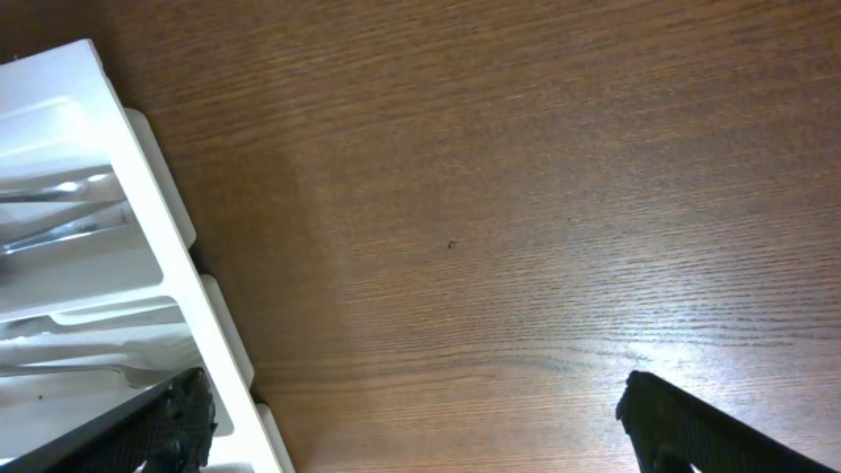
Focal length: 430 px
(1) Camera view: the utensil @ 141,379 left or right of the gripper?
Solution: left
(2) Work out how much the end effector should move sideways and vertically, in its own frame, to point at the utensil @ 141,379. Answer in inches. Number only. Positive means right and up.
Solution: -7.7, -5.7
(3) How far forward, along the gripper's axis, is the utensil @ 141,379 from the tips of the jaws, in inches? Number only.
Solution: 6.1
